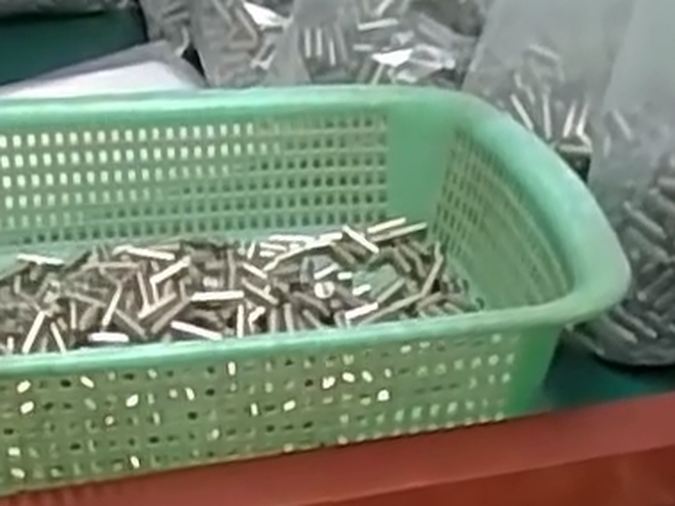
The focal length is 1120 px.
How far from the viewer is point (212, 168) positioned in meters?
0.523

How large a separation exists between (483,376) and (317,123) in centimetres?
19.8

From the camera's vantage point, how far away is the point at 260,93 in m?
0.521

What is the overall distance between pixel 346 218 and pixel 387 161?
0.034 meters

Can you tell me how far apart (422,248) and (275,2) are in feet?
0.763

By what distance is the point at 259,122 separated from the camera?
0.521m

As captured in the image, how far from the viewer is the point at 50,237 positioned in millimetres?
518

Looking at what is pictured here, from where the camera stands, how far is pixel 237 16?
2.236 feet

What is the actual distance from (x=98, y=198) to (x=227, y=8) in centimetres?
21.7

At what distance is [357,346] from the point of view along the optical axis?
33.2 centimetres

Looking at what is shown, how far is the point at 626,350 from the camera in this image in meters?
0.443

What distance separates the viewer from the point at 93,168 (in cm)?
51.1

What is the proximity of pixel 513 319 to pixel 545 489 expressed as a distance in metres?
0.056

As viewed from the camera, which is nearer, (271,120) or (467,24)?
(271,120)

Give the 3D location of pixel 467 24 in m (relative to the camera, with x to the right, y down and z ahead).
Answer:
(0.067, -0.117, 0.578)

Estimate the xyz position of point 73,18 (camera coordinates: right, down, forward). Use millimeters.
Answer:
(-206, -183, 881)

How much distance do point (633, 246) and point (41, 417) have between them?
22.7cm

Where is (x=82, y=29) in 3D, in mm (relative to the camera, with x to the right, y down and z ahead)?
(-200, -175, 885)

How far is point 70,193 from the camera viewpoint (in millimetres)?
513
